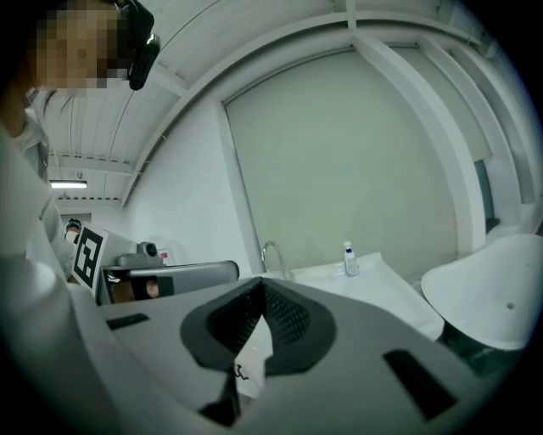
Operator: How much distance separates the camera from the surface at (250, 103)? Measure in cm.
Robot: The distance between the lens and the surface at (250, 103) is 96.3 cm.
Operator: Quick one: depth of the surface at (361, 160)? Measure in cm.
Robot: The camera sees the surface at (361, 160) at a depth of 65.7 cm.
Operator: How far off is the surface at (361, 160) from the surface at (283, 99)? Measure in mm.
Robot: The estimated distance from the surface at (361, 160) to the surface at (283, 99) is 788 mm.
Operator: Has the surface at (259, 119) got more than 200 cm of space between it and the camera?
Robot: no
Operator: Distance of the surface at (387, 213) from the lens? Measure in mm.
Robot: Along the camera's viewing axis, the surface at (387, 213) is 609 mm out.
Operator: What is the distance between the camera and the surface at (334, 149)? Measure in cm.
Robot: The distance between the lens and the surface at (334, 149) is 72.1 cm.
